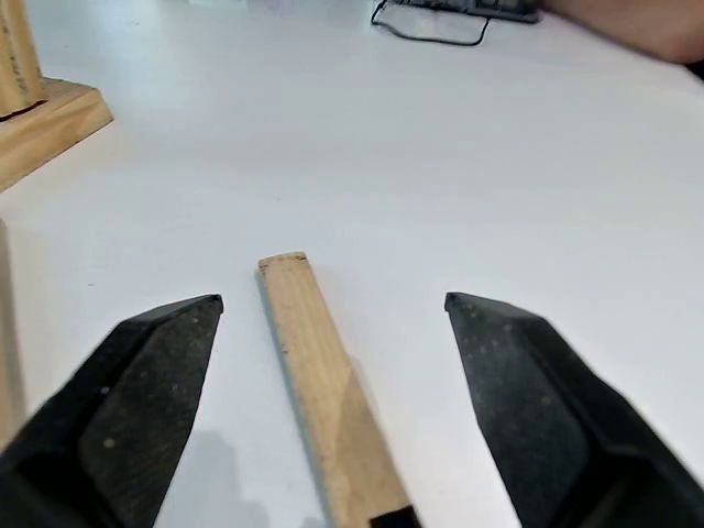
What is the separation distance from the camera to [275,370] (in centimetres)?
13.2

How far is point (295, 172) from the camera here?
22.2 centimetres

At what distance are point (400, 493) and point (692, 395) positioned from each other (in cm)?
13.2

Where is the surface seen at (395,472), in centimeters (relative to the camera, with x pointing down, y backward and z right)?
(6.1, -10.9, 1.7)

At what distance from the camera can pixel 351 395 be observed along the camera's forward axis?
123 mm

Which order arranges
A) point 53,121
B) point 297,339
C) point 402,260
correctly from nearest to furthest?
point 297,339 < point 402,260 < point 53,121

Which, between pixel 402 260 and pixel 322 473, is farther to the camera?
pixel 402 260

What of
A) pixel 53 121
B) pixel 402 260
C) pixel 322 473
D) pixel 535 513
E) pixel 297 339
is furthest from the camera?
pixel 53 121

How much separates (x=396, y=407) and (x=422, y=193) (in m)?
0.141

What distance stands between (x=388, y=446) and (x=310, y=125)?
0.776ft

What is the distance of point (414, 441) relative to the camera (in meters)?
0.117

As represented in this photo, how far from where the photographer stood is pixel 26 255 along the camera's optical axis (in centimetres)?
16.6

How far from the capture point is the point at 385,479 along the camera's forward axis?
107 mm

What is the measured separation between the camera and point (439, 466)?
11.2 cm

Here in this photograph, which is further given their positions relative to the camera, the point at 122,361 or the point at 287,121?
the point at 287,121

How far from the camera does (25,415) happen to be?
119 mm

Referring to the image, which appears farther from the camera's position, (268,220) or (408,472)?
(268,220)

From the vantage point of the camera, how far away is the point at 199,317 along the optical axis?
0.089 m

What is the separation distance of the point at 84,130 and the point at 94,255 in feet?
0.430

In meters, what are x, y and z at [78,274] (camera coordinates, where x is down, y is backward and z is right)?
(-0.004, -0.160, -0.127)

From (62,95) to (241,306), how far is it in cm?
21.8

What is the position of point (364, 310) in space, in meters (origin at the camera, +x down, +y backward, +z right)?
(0.013, -0.151, 0.010)

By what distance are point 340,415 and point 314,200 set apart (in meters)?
0.131
